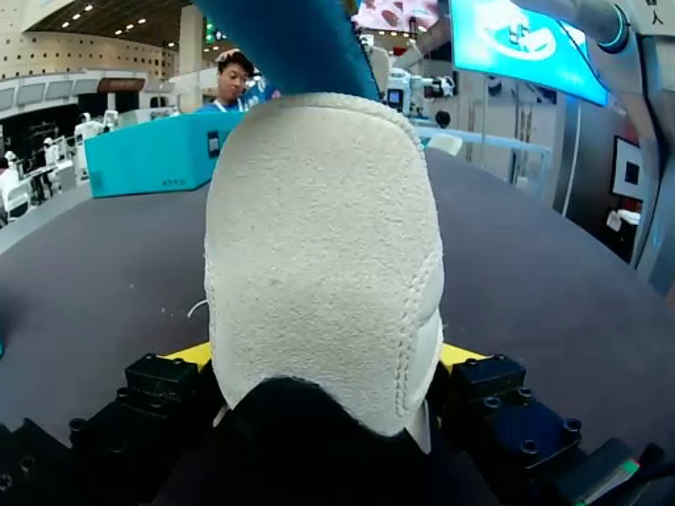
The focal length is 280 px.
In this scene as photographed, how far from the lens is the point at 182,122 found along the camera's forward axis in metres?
0.380

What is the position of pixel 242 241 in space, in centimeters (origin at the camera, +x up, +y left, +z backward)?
(0.3, 2.3, -6.5)

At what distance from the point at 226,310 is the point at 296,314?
1.9 centimetres

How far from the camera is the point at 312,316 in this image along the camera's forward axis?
6.2cm

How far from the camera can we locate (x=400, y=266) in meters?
0.063

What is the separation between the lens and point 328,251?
0.204 feet

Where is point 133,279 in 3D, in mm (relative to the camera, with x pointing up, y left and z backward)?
(-26, 179, -198)

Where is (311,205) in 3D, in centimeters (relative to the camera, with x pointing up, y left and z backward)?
(1.1, 0.6, -6.2)

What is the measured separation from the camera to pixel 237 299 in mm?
65

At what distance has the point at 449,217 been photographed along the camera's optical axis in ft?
1.097

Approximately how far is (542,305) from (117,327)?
31.5 centimetres

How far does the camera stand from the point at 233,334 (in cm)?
6.6

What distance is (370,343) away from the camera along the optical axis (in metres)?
0.062

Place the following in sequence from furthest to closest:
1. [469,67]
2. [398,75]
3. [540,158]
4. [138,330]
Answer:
[398,75]
[540,158]
[469,67]
[138,330]

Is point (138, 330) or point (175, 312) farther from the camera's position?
point (175, 312)

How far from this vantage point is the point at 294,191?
6.3cm

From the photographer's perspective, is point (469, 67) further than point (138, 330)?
Yes

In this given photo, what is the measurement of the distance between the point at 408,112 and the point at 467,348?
3347 mm

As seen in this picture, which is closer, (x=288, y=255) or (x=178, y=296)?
(x=288, y=255)

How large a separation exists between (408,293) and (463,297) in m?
0.151

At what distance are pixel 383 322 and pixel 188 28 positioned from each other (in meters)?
7.315

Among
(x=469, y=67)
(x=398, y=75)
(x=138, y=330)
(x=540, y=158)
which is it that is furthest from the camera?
(x=398, y=75)

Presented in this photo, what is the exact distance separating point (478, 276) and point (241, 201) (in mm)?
209
